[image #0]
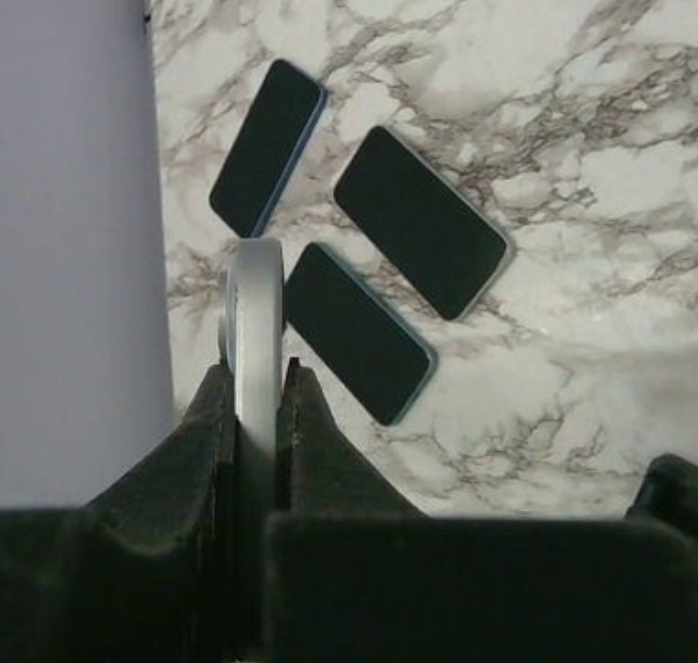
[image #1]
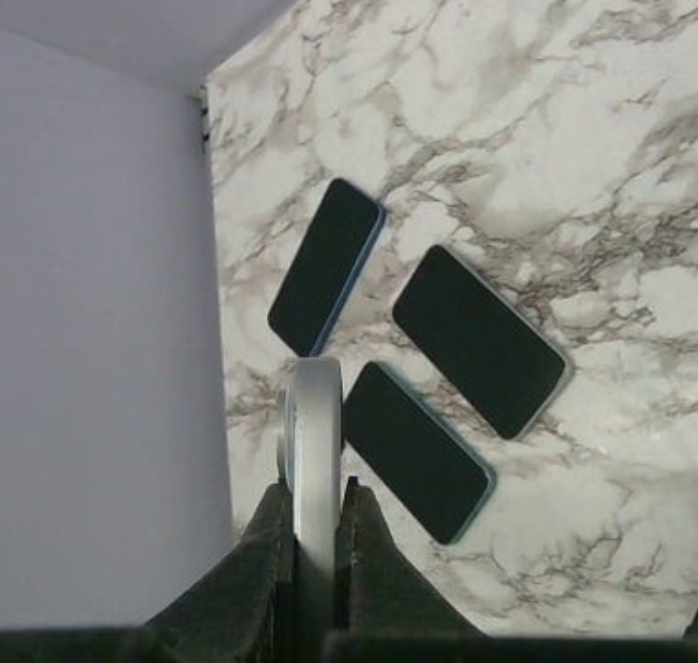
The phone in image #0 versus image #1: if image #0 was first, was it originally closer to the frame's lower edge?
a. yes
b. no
b. no
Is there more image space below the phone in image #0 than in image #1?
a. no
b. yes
b. yes
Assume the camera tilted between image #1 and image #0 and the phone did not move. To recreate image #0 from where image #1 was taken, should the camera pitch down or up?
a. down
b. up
a. down
